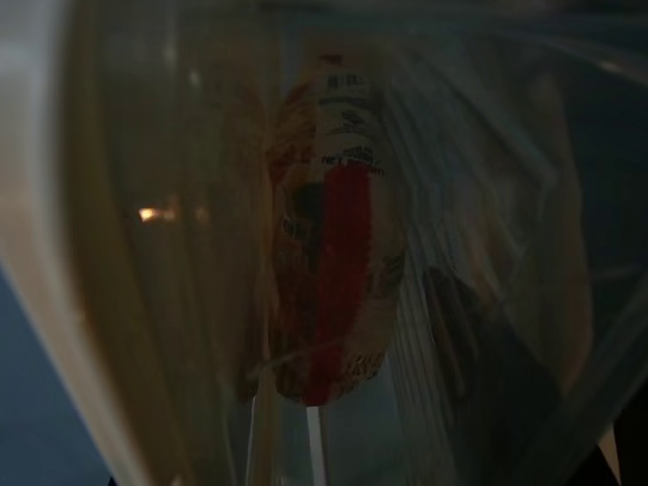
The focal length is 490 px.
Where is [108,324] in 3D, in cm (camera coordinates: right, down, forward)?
(-5.3, 2.0, 11.9)

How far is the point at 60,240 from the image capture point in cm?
12.4

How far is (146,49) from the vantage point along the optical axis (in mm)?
156

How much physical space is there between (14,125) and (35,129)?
0.014m

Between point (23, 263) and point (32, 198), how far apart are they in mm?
18

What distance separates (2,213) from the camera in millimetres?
145

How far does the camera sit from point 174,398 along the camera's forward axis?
104 millimetres

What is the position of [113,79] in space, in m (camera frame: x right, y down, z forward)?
(-0.066, -0.051, 0.150)

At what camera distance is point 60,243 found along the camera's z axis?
123 mm

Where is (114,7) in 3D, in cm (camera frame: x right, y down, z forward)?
(-6.7, -7.5, 15.4)

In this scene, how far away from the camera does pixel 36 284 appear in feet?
0.402

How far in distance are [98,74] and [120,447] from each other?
11.8 cm

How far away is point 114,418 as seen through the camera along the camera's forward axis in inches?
3.10

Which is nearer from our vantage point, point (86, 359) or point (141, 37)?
point (86, 359)

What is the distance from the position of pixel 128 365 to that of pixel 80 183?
0.057 meters

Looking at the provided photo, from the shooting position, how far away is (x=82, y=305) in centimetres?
11.6

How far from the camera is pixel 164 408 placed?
3.81 inches

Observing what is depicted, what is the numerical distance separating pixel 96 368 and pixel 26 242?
0.048 metres

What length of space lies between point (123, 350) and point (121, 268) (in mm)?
29
